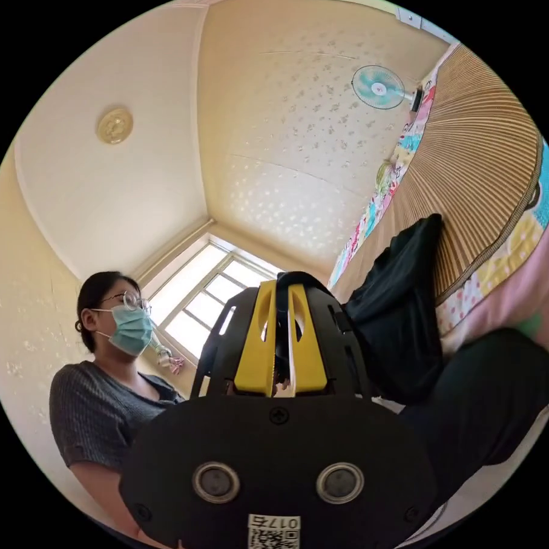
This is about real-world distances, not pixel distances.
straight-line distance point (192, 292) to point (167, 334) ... 0.77 m
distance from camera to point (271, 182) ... 2.03 m
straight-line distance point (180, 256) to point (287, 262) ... 1.92 m
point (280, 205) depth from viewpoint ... 2.21 m
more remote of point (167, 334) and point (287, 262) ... point (287, 262)
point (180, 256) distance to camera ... 2.82 m
